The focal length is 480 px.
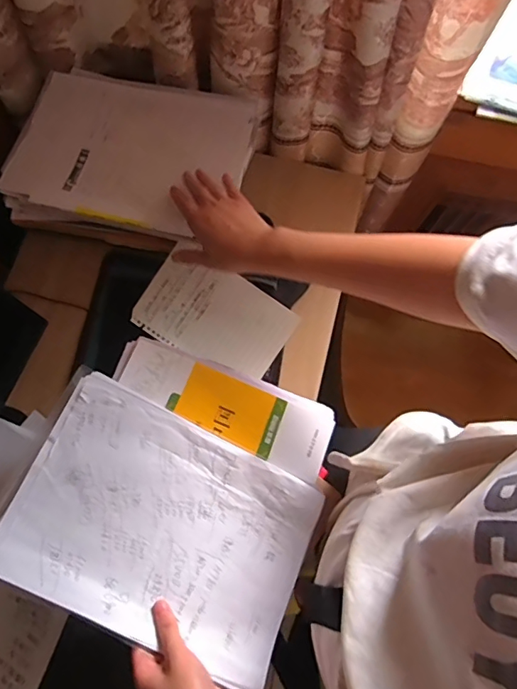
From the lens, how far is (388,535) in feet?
1.292

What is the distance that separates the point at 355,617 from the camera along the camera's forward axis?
36.9 cm

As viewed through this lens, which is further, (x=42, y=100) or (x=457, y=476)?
(x=42, y=100)

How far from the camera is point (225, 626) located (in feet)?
1.631

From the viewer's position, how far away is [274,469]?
54.4cm

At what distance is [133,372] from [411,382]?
24.72 inches

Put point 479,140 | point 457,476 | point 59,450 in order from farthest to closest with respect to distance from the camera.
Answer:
point 479,140, point 59,450, point 457,476

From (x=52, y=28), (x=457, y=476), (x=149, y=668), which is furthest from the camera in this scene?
(x=52, y=28)

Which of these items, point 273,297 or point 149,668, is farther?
point 273,297

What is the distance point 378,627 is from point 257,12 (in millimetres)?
635

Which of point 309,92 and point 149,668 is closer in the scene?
point 149,668

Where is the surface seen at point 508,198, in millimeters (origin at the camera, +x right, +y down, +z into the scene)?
(424, -251, 858)

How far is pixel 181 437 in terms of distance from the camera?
0.538 meters

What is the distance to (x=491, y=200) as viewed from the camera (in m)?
0.875

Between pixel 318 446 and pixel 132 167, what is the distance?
0.433 metres

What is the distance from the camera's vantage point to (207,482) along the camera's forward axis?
53.1 cm

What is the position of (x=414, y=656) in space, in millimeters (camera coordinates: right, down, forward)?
(96, 196, 319)

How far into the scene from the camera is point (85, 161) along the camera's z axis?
2.067 ft

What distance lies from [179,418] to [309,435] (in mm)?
157

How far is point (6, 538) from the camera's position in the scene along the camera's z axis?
1.549ft

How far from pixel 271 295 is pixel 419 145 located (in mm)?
317

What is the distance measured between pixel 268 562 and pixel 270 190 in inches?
22.67

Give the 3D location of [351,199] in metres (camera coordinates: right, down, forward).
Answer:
(0.152, -0.242, 0.813)
